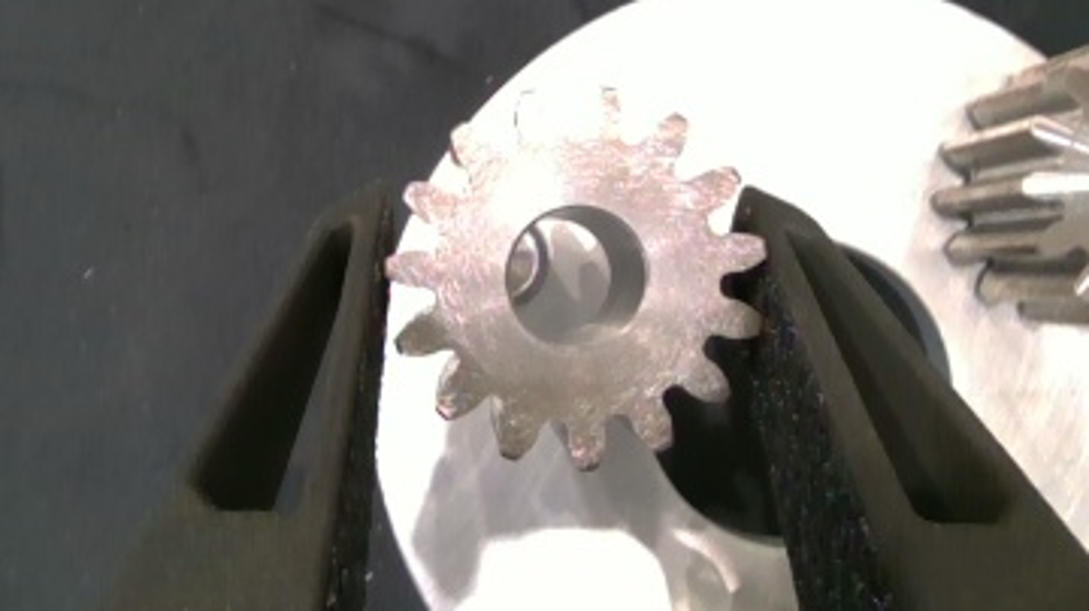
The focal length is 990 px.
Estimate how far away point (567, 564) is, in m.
0.157
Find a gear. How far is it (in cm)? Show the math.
Pixel: (576, 192)
Edge pixels: (388, 262), (717, 289)
Size in pixels = √((717 - 388)² + (289 - 262)²) = 330 px
True size ≈ 3.6 cm
Distance from the camera = focal length · true size / size in pixels = 990 · 3.6 / 330 = 10.8 cm
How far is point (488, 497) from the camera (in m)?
0.157
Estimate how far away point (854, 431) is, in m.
0.086
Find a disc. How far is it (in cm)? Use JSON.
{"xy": [603, 600], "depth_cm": 15.6}
